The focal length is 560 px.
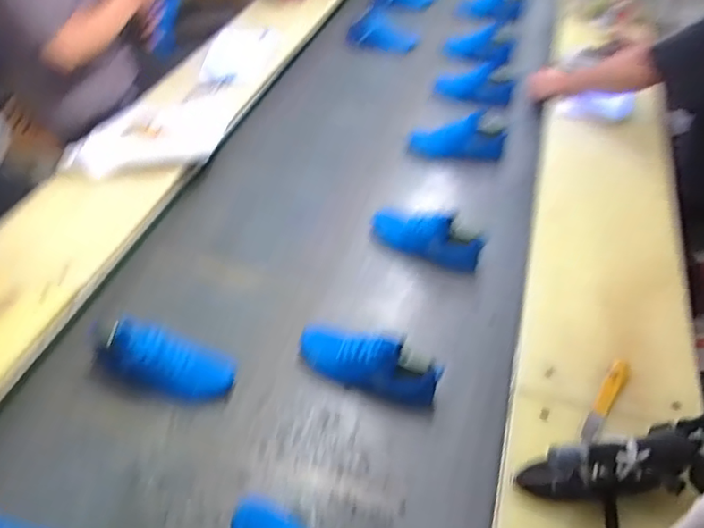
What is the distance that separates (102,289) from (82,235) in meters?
0.16

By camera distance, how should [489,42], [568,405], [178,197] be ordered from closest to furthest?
[568,405]
[178,197]
[489,42]

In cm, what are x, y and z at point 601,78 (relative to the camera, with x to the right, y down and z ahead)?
(65.5, -48.5, 154.2)

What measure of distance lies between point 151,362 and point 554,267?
28.26 inches

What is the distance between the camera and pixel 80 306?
1.00 m

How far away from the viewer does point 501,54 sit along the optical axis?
6.400ft

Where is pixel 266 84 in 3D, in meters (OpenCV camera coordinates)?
(-0.274, -0.564, 1.823)

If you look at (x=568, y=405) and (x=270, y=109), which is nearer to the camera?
(x=568, y=405)

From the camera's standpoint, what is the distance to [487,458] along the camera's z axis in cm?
82.9

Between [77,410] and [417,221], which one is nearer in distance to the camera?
[77,410]

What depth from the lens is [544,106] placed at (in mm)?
1607

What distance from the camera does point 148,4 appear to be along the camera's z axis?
1587 millimetres

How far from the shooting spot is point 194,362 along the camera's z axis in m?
0.91

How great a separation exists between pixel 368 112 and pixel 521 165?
20.85 inches

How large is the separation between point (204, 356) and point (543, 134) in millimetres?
1123

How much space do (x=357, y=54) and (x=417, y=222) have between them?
1025 mm

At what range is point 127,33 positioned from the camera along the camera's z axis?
160.9cm

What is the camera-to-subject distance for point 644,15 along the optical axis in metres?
2.23

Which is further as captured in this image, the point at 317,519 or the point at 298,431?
the point at 298,431

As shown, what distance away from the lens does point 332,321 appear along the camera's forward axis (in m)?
1.14

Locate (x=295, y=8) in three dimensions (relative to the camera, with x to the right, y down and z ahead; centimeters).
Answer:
(-21.8, -96.9, 222.4)

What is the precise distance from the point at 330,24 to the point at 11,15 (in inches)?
44.53

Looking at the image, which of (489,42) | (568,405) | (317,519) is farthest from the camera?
(489,42)
